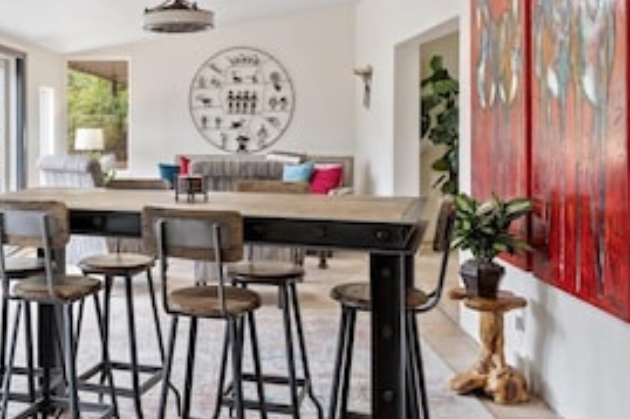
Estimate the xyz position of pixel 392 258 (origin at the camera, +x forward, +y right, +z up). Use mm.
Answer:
(2616, 231, -149)

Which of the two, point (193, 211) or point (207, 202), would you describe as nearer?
point (193, 211)

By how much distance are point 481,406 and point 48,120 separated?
6.79 meters

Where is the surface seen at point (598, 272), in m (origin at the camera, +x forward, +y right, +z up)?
(3.40, 1.09, -0.23)

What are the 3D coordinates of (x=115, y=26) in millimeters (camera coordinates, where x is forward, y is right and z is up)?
(7910, -2094, 1925)

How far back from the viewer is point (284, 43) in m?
9.94

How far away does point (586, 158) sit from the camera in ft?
11.4

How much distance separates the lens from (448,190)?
8.09m

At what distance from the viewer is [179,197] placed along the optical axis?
3.21m

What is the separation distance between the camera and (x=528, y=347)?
432 cm

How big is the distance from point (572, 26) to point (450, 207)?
3.63 ft

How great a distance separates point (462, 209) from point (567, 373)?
0.83 meters

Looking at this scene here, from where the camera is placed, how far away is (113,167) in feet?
32.8

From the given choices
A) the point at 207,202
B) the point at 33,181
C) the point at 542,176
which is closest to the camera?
the point at 207,202

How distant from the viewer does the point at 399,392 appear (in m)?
2.61

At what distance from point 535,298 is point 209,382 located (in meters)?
1.68

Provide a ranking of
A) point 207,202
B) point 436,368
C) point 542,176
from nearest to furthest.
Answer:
1. point 207,202
2. point 542,176
3. point 436,368

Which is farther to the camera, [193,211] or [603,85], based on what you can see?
[603,85]

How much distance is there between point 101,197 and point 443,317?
326 centimetres

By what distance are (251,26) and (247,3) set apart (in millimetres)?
1851

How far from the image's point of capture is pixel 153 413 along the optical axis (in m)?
3.71

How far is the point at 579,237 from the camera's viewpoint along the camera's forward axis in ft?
11.7

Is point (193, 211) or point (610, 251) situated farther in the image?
point (610, 251)
